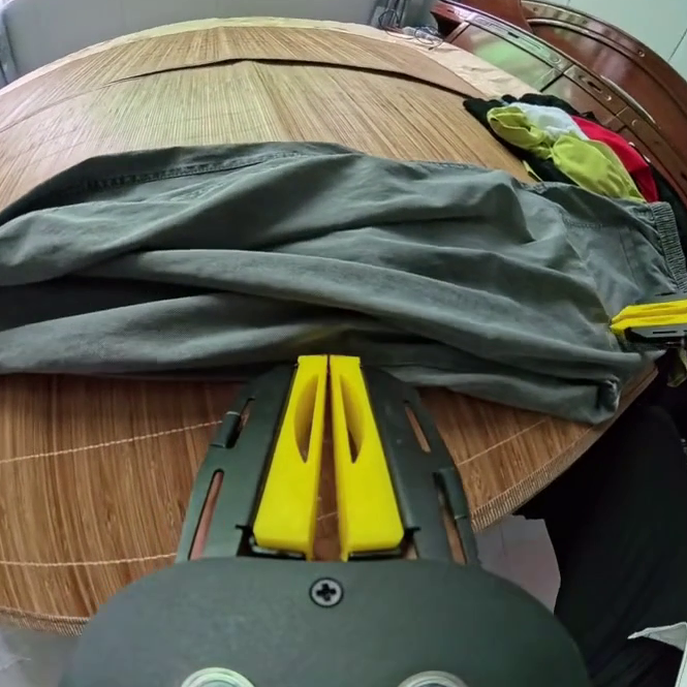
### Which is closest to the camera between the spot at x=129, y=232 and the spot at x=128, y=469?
The spot at x=128, y=469 is in front.

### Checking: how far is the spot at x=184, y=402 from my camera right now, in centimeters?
16.5 centimetres.

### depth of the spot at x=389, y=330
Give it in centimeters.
19.4 centimetres, roughly.

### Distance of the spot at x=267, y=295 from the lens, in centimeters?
That's 17.4 centimetres.

